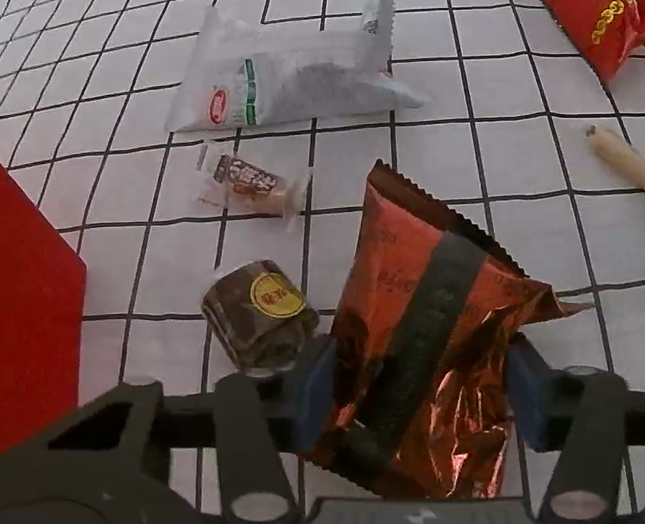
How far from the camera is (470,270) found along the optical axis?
0.14 meters

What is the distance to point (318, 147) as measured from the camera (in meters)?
0.25

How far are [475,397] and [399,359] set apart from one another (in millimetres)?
23

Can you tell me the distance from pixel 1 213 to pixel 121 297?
68 mm

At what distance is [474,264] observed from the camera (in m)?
0.14

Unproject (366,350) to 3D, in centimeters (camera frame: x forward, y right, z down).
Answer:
(14.4, 1.1, 2.4)

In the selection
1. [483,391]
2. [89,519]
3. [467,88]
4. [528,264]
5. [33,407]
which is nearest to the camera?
[89,519]

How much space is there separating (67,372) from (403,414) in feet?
0.46

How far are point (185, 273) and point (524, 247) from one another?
0.459 ft

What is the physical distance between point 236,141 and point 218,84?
0.102 ft

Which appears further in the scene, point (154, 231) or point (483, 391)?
point (154, 231)

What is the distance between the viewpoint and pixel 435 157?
0.23m

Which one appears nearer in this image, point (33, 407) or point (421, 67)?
point (33, 407)

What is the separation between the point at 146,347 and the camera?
212 millimetres

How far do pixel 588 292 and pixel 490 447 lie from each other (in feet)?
0.28

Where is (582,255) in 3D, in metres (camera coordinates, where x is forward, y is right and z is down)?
(0.199, 0.103, -0.001)

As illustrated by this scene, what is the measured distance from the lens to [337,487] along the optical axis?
0.17 meters

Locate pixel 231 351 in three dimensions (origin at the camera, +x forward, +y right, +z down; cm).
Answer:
(18.5, -3.2, 3.1)

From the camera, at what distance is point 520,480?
164mm

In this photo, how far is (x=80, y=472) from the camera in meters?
0.07

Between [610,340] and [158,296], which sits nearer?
[610,340]

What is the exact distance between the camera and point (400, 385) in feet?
0.46

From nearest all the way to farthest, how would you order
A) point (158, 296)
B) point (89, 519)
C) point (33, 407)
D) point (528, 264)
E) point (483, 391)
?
point (89, 519) → point (483, 391) → point (33, 407) → point (528, 264) → point (158, 296)
